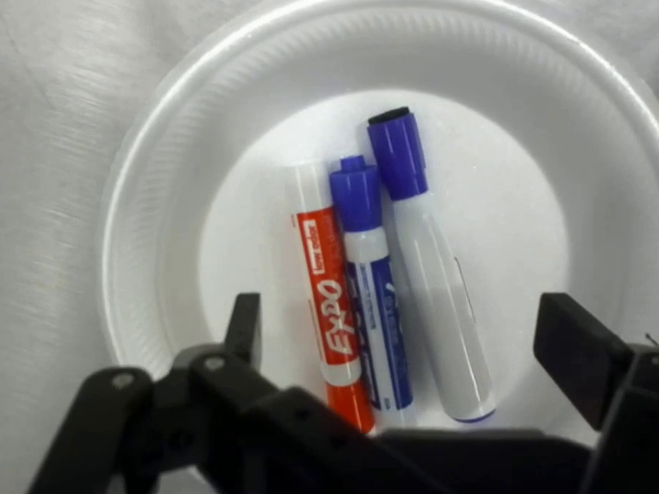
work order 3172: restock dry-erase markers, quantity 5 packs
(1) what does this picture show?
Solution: a few markers lying side by side in a round white dish, with black gripper fingers reaching in from the bottom of the view.
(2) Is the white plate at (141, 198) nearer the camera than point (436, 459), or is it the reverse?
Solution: point (436, 459)
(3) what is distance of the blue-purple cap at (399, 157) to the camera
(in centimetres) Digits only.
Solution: 20
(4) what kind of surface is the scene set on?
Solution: it's a greyish, slightly shiny surface that looks like brushed metal.
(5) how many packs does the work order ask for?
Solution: it asks for 5 packs.
